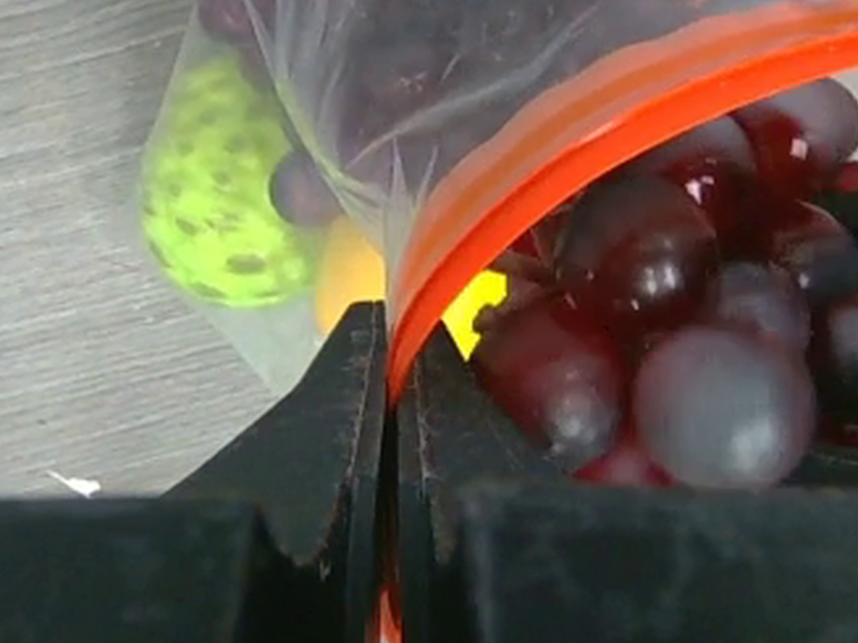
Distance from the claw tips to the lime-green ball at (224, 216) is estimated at 19.9 centimeters.
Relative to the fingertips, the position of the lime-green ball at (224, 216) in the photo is higher.
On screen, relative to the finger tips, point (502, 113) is higher.
